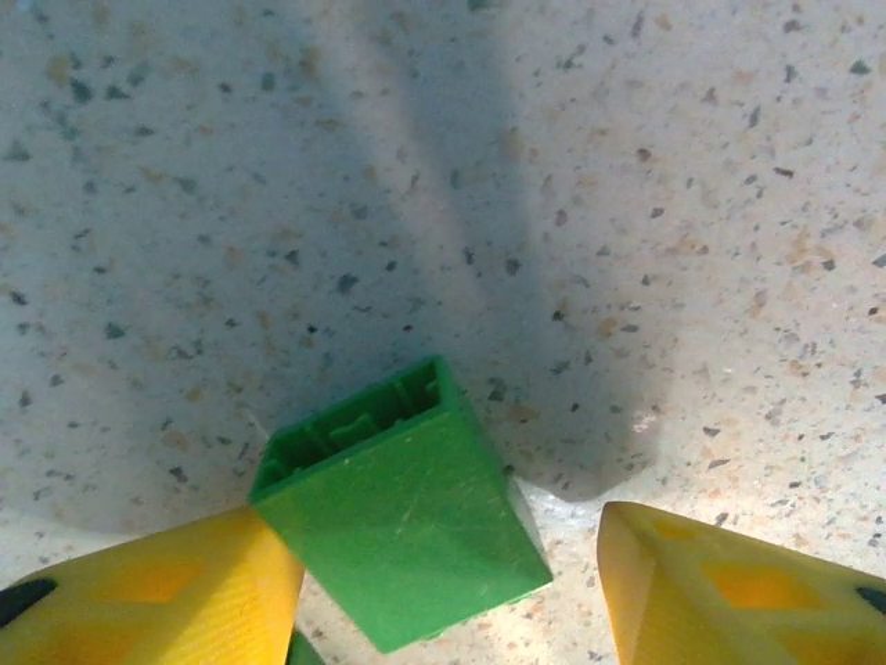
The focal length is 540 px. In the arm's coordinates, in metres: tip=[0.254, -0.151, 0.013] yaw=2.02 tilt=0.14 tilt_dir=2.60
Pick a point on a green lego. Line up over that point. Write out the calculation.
Green lego: pixel (389, 492)
Going straight down, the gripper lands at: (450, 529)
Gap right in the picture: about -0.010 m
Gap up in the picture: about 0.018 m
Picture right, in the arm's axes = (cos(yaw), sin(yaw)) = (cos(2.02), sin(2.02)) = (-0.434, 0.901)
Picture up, in the arm's axes = (-sin(yaw), cos(yaw)) = (-0.901, -0.434)
Move = gap right * picture right + gap up * picture up = -0.010 * (-0.434, 0.901) + 0.018 * (-0.901, -0.434) = (-0.012, -0.017) m
New position = tip + move = (0.254, -0.151) + (-0.012, -0.017) = (0.242, -0.168) m
Distance to move = sqrt((-0.012)^2 + (-0.017)^2) = 0.021 m
Lined up already (within 0.02 m)? 0.021 >= 0.02, so no
